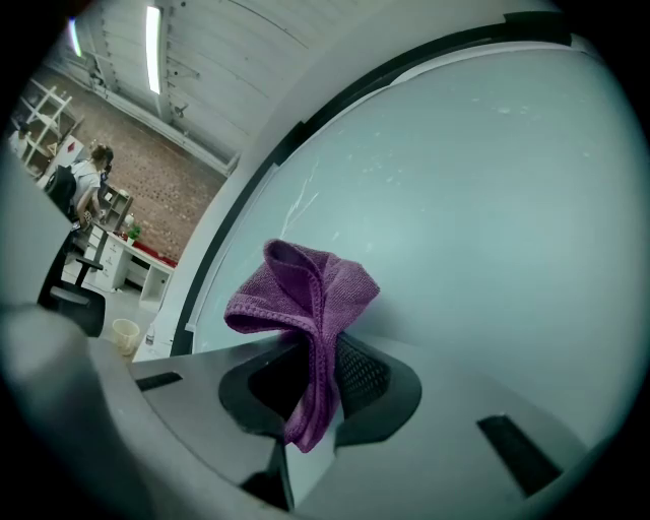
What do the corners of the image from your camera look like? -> Dark, with fisheye vignetting
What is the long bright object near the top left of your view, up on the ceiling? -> A strip light
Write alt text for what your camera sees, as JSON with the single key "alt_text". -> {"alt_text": "Fisheye view of a gripper holding a purple cloth in front of a pale, smooth surface, with a person and office furniture in the background"}
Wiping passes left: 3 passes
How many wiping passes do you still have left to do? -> I have 3 passes left to do.
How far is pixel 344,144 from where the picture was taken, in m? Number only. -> 0.291
